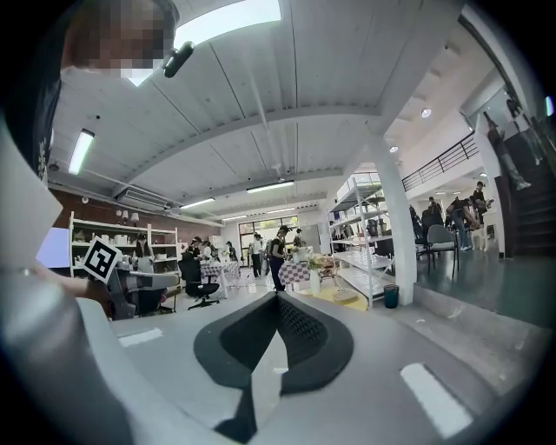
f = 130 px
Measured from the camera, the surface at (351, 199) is 2.43 meters away.
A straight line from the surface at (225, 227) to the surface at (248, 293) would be 2.69 meters long.
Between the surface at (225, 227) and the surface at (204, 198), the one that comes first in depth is the surface at (204, 198).
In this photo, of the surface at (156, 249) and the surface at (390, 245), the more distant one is the surface at (156, 249).
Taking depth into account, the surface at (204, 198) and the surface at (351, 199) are 3.88 meters apart.
